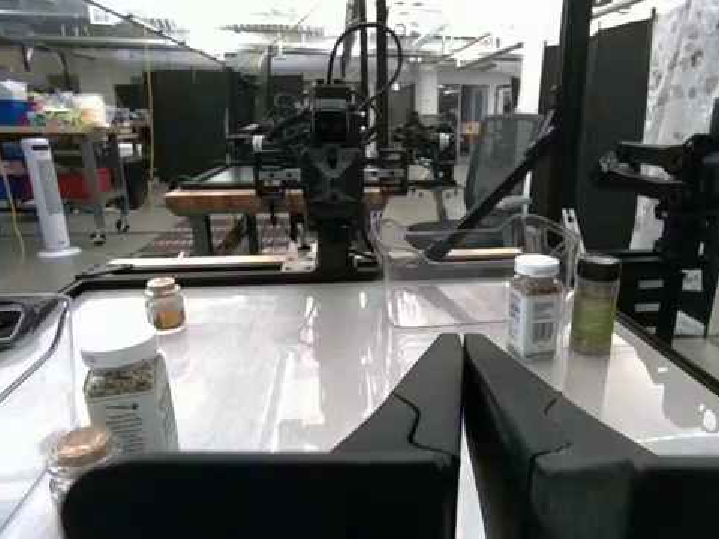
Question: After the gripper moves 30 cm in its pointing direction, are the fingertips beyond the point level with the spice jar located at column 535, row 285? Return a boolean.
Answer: false

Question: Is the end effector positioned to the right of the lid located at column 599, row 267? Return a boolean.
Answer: false

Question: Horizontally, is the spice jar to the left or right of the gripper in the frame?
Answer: right

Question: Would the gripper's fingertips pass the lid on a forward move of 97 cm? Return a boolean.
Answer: true

